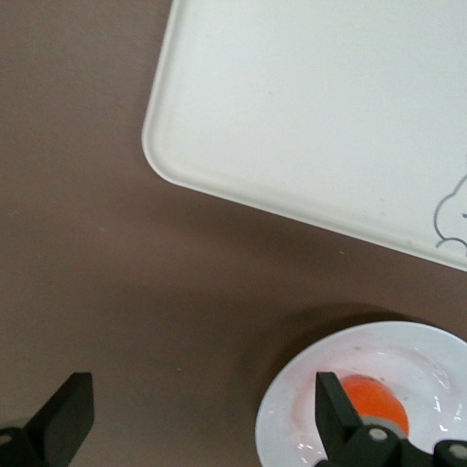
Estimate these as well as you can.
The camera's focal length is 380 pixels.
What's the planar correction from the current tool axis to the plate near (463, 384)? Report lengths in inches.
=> 8.8 in to the right; 3.4 in down
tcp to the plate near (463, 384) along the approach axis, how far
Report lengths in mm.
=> 167 mm
